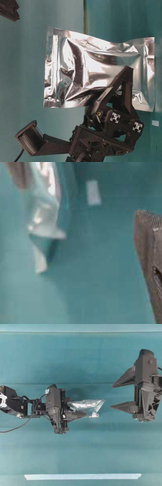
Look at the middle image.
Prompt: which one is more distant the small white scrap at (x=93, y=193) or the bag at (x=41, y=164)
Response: The small white scrap.

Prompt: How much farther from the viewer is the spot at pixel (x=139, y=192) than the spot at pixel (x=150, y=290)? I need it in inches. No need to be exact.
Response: Roughly 10 in.

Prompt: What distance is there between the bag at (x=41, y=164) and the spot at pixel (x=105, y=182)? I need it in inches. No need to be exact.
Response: Roughly 6 in.

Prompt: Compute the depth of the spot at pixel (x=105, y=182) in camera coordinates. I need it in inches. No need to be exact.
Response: Roughly 16 in.

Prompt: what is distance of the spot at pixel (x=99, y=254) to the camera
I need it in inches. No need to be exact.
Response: Roughly 15 in.

